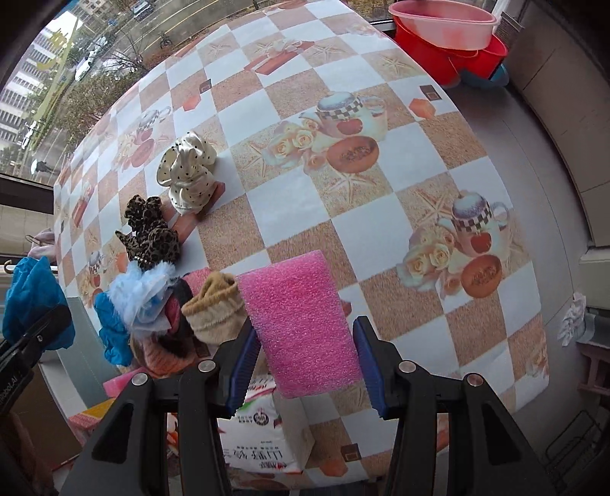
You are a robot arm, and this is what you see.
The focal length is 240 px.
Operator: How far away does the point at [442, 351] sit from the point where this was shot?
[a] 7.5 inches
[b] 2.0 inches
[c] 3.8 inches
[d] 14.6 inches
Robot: [a]
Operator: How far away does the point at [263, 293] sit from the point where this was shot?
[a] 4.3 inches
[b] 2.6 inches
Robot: [a]
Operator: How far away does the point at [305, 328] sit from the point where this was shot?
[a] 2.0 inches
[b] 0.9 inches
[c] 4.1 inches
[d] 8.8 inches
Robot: [c]
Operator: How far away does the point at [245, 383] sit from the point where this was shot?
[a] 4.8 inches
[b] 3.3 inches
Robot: [b]
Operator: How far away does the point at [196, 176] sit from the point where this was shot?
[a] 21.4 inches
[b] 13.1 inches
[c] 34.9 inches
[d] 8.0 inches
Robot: [d]
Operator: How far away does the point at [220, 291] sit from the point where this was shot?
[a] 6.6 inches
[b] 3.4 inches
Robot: [a]
